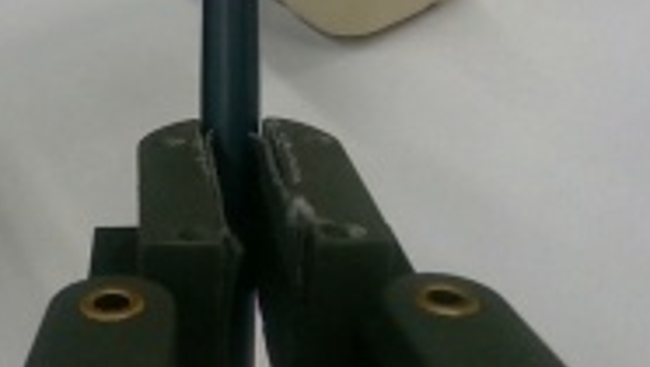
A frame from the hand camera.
* **the spot at pixel column 361, row 302 depth (from camera):** 7.8 centimetres
* **the spot at pixel column 466, row 326 range from camera:** 7.2 centimetres
* **farther item, the spot at pixel column 131, row 358 vs the spot at pixel column 19, row 92:** the spot at pixel column 19, row 92
* **farther object (the spot at pixel column 627, row 200 | the spot at pixel column 389, row 50):** the spot at pixel column 389, row 50
* **camera-to-spot at pixel column 550, row 75 distance:** 32.2 centimetres
* **3D distance between the spot at pixel column 19, row 92 and the spot at pixel column 389, row 50:** 16.1 centimetres
* **point-to-point distance the spot at pixel column 131, row 358–the spot at pixel column 627, row 200:** 24.2 centimetres
